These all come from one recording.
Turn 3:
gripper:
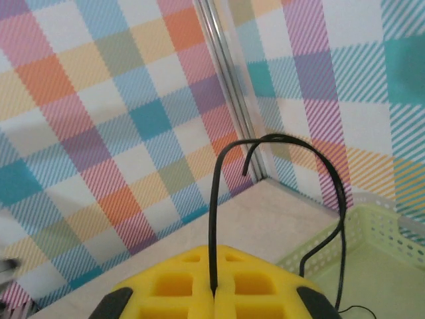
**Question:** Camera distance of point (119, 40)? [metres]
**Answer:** 0.607 m

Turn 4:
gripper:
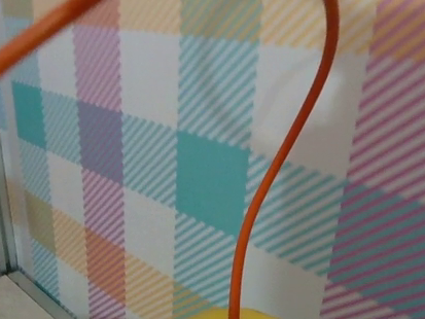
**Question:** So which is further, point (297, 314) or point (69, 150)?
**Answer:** Point (69, 150)

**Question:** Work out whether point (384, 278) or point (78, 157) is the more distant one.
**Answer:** Point (78, 157)

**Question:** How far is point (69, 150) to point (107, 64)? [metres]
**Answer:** 0.150 m

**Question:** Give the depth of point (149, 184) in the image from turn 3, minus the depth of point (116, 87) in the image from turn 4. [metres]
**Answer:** 0.276 m

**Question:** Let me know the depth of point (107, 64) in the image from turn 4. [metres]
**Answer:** 0.449 m

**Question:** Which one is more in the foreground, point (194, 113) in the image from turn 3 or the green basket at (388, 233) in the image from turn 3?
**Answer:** The green basket at (388, 233) in the image from turn 3

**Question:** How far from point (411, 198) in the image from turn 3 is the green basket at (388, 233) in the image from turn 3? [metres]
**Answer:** 0.065 m

